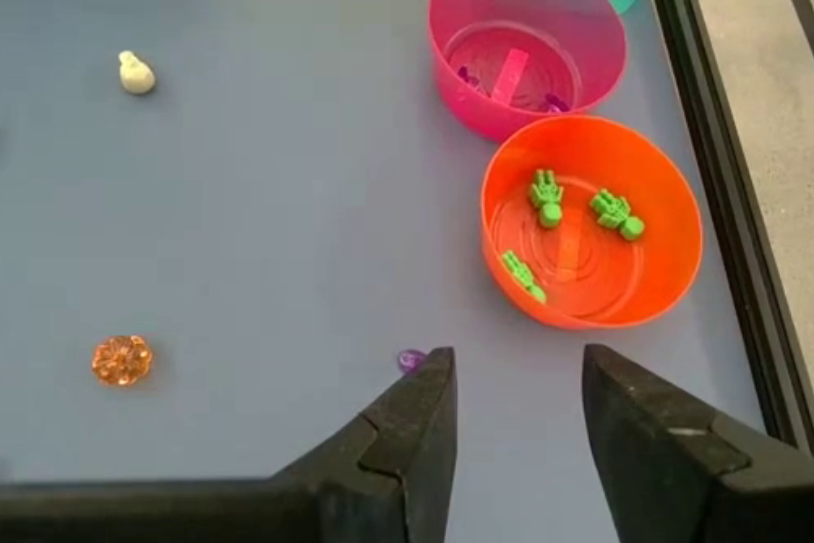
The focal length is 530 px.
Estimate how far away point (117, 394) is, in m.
0.238
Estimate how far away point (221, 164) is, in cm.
28.4
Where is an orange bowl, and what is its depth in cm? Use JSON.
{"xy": [664, 274], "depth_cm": 28.6}
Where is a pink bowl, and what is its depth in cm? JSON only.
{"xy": [469, 96], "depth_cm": 29.1}
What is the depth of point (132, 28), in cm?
30.1
